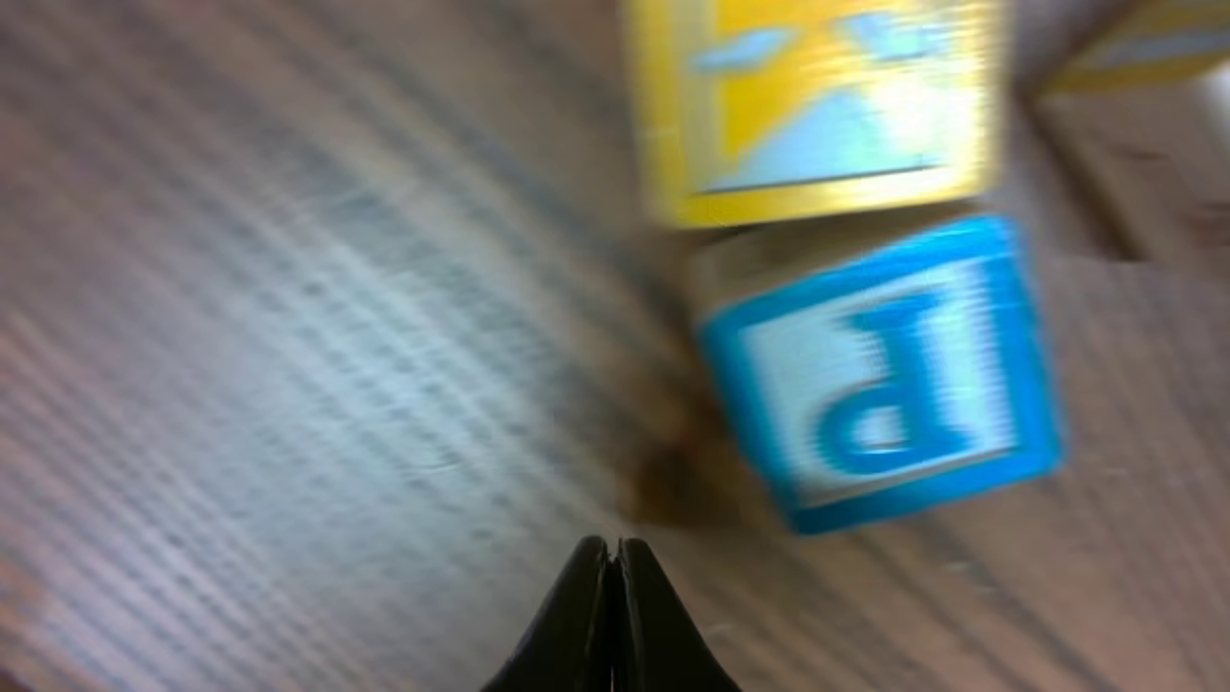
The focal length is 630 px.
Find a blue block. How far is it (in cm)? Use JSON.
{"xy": [877, 358], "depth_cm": 6.5}
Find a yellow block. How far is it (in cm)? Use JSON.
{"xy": [817, 102], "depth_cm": 5.6}
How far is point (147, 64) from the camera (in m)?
0.09
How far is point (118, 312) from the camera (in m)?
0.10
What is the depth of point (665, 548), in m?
0.11
